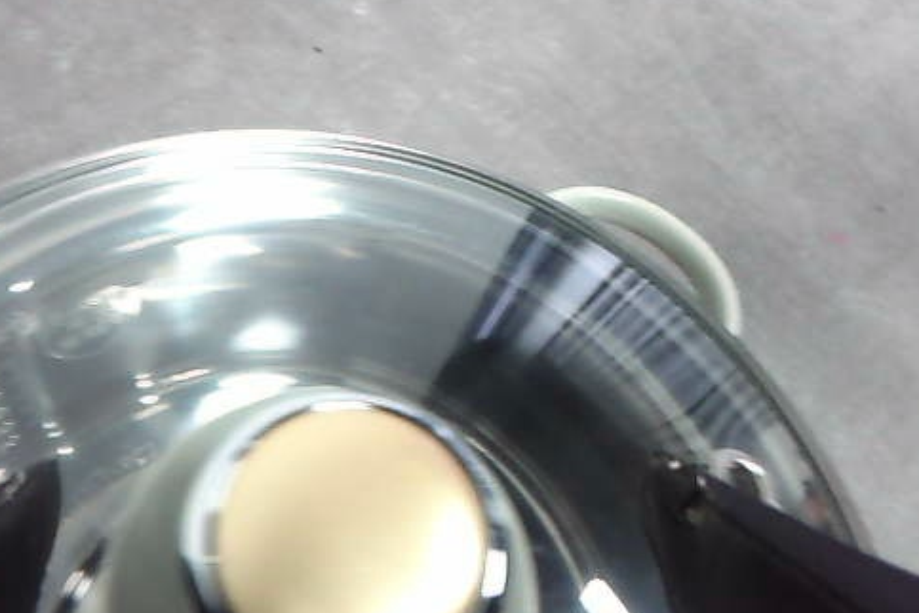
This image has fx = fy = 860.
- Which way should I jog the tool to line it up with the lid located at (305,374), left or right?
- Left, that's it.
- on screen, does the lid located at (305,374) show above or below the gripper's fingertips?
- In the camera image, the lid located at (305,374) is above the gripper's fingertips.
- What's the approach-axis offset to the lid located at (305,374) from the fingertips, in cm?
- 10.9 cm from the fingertips.
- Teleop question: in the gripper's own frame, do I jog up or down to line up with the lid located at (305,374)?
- It's down in the gripper's frame.
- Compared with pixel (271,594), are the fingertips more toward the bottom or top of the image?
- The fingertips are closer to the top edge than pixel (271,594).
